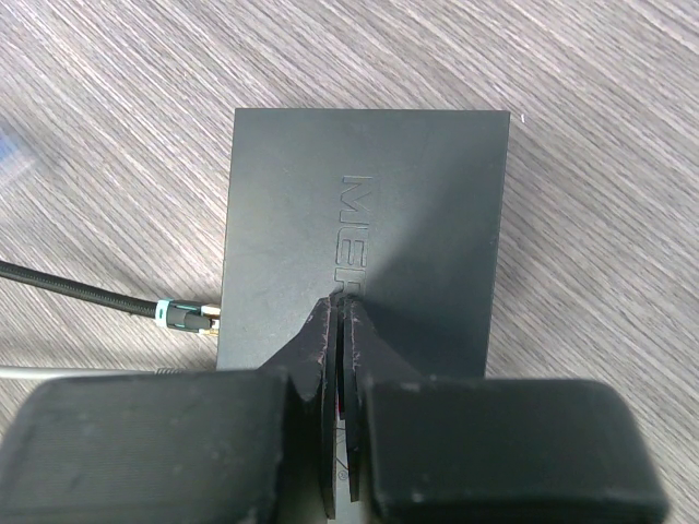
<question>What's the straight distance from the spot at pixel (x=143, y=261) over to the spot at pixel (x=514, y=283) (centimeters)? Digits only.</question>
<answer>16.5</answer>
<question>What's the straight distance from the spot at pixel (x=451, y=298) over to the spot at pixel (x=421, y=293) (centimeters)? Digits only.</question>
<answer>1.0</answer>
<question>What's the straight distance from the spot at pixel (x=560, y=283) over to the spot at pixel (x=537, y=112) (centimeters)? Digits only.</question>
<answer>6.5</answer>
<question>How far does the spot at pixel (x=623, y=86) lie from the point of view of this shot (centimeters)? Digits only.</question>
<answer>15.4</answer>
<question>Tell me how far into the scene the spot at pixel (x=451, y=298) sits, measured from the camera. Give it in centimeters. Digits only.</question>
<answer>14.2</answer>
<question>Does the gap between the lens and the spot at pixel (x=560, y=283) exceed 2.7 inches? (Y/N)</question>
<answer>Y.</answer>
